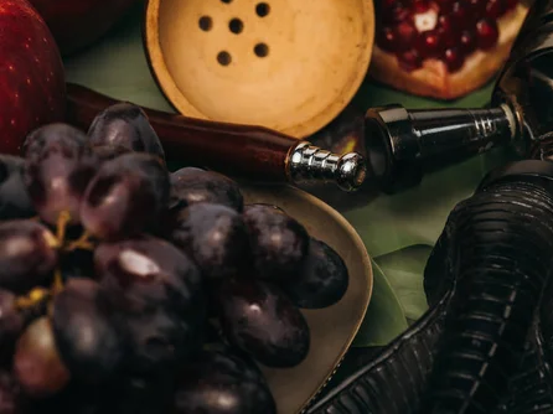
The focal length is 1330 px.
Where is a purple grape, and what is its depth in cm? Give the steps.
Pixel: (153, 300)
Endpoints: (132, 241), (176, 365)
Apparent size = √((176 - 132)² + (365 - 241)²) = 132 px
Actual size ≈ 3.1 cm
Distance = focal length · actual size / apparent size = 1330 · 3.1 / 132 = 31.2 cm
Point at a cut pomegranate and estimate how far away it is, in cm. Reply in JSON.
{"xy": [445, 29], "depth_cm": 46.6}
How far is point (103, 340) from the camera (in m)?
0.30
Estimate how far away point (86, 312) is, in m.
0.30
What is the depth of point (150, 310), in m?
0.31
